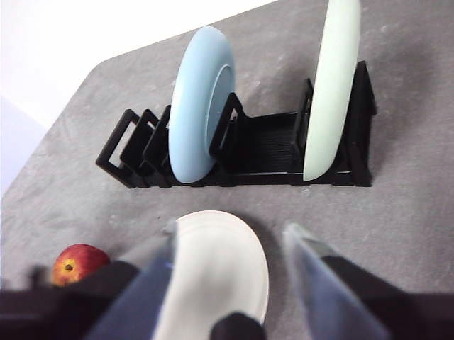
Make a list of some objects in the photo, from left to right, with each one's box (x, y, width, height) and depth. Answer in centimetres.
- red apple: [52, 244, 58, 42], 42.3 cm
- black dish rack: [96, 61, 281, 127], 44.8 cm
- white plate: [153, 210, 116, 130], 38.1 cm
- light blue plate: [169, 26, 66, 157], 32.9 cm
- white plate: [303, 0, 57, 181], 23.3 cm

